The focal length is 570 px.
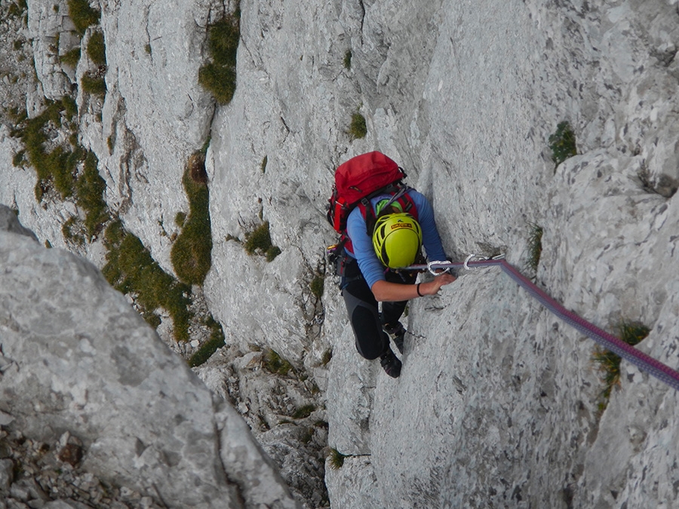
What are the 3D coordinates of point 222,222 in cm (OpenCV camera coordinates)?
(-430, -120, 2092)

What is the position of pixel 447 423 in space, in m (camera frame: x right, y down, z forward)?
(1.41, 2.22, 7.44)

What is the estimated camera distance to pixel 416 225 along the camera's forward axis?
823cm

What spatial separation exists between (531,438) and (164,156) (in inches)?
795

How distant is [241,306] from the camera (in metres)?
20.4

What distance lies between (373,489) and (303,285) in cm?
750

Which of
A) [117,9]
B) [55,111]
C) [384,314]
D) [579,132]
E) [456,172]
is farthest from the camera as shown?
[55,111]

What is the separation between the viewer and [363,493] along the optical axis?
445 inches

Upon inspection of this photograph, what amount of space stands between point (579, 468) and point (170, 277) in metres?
21.6

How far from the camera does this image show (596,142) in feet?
19.4

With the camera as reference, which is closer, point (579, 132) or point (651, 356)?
point (651, 356)

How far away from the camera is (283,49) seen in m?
15.9

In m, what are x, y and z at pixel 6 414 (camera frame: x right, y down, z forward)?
(-2.59, 1.24, 4.41)

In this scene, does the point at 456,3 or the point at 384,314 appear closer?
the point at 456,3

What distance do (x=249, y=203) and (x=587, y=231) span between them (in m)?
14.9

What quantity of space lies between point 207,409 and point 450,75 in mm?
6369

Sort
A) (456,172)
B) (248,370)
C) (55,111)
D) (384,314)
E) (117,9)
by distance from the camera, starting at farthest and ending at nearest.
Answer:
(55,111), (117,9), (248,370), (384,314), (456,172)

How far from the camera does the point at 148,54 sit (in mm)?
21922

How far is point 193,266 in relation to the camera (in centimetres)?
2297

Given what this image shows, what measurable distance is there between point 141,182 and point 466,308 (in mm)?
20655

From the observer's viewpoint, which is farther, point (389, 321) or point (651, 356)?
point (389, 321)

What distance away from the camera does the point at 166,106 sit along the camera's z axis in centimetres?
2161

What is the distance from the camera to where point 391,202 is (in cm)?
846
